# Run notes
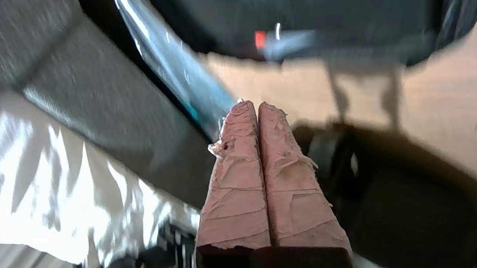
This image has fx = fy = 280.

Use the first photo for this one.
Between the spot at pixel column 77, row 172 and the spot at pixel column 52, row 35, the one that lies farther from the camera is the spot at pixel column 77, row 172.
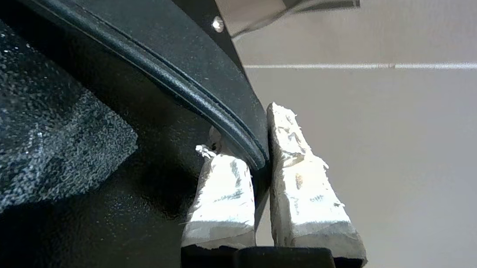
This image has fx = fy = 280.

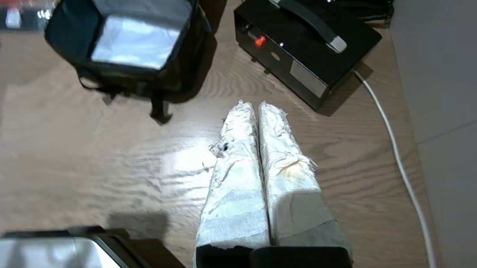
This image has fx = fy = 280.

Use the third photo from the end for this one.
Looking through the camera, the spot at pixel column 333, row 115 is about 624 millimetres away.
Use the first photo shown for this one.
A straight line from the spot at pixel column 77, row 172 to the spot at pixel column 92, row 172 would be 34 millimetres long.
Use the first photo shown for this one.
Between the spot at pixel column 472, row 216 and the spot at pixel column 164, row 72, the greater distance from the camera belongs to the spot at pixel column 164, row 72.
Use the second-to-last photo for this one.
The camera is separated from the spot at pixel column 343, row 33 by 434 millimetres.
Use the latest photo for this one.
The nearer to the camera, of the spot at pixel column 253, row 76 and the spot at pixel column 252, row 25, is the spot at pixel column 252, row 25.
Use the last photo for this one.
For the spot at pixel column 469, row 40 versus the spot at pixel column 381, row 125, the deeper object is the spot at pixel column 381, row 125.
